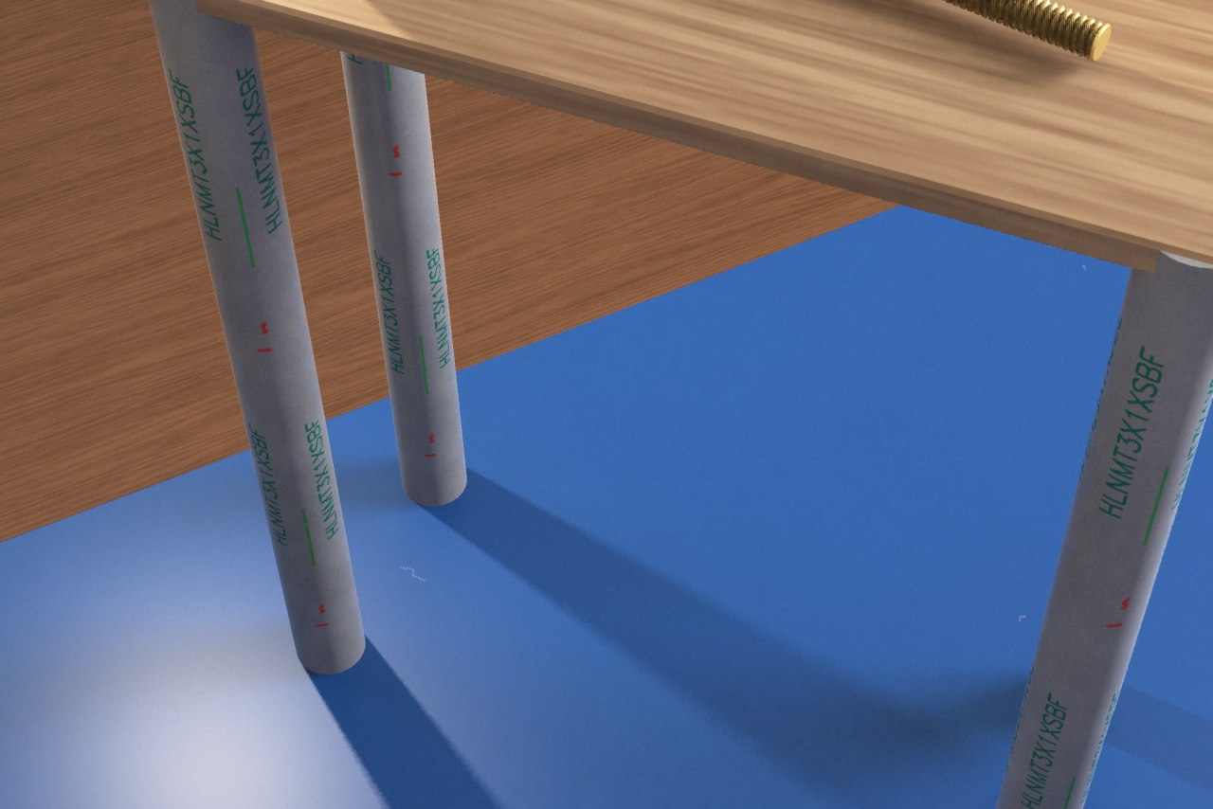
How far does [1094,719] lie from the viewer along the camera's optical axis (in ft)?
1.564

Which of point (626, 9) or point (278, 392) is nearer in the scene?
point (626, 9)

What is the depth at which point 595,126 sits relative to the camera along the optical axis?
82.36 inches

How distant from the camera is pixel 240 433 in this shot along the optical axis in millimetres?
1822

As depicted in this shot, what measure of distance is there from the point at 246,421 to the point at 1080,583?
0.221m

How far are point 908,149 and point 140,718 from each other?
32.7 centimetres

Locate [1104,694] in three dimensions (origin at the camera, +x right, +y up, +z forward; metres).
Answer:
(0.115, -0.067, 0.470)

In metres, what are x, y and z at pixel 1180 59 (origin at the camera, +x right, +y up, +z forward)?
(0.114, 0.068, 0.402)

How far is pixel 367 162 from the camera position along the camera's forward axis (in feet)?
1.800

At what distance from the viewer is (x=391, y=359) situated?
60.9 cm

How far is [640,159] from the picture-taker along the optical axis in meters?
2.057

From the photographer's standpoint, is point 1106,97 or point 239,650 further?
point 239,650

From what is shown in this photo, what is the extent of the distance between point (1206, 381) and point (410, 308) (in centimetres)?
26.4

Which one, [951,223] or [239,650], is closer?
[239,650]

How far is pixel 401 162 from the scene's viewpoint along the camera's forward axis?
0.547m

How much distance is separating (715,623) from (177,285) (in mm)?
1407

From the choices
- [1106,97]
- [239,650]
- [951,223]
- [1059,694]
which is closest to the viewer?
[1106,97]

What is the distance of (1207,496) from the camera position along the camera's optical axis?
2.149 ft

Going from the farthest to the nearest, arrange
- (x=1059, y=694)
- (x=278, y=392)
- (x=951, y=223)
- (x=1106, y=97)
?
(x=951, y=223) > (x=278, y=392) > (x=1059, y=694) > (x=1106, y=97)

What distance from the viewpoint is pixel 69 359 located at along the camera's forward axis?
1.885 metres

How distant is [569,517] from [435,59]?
0.267 metres

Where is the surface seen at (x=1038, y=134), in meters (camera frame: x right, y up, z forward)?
(0.083, 0.052, 0.388)
